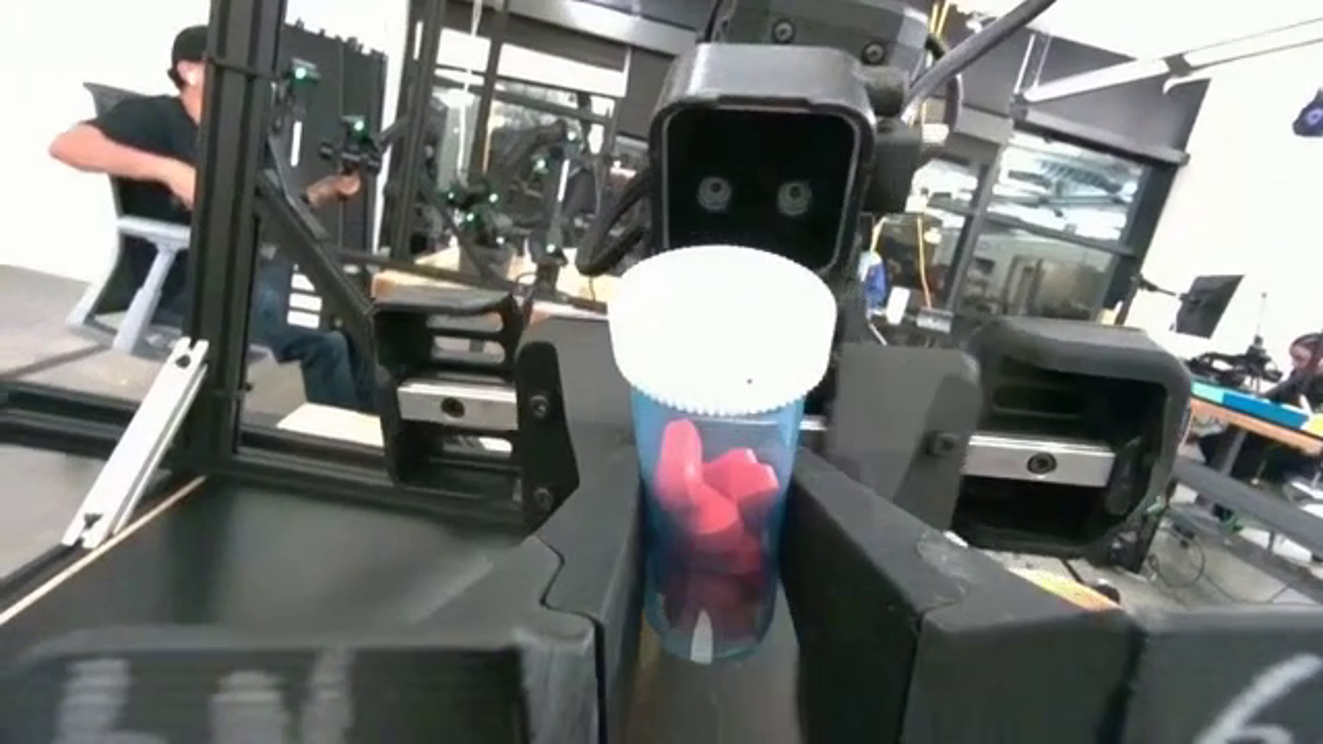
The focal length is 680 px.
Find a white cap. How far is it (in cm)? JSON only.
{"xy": [718, 311], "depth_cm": 7.6}
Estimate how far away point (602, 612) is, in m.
0.062
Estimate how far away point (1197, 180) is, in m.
4.412
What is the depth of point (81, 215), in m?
3.197
